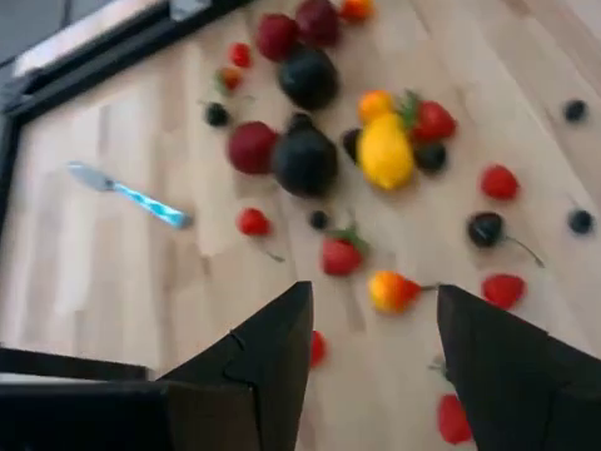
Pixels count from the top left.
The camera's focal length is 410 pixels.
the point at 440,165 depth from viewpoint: 30.0 centimeters
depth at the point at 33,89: 60.9 centimeters
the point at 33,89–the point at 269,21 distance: 40.0 centimeters
